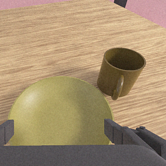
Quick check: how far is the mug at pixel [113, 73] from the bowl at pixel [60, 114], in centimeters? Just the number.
13.7
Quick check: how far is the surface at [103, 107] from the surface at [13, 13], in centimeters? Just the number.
72.2
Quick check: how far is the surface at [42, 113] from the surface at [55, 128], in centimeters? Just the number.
4.4
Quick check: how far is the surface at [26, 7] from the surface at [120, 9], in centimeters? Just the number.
54.0
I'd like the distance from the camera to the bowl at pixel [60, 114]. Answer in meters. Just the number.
0.259
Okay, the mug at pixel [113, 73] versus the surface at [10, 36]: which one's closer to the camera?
mug at pixel [113, 73]
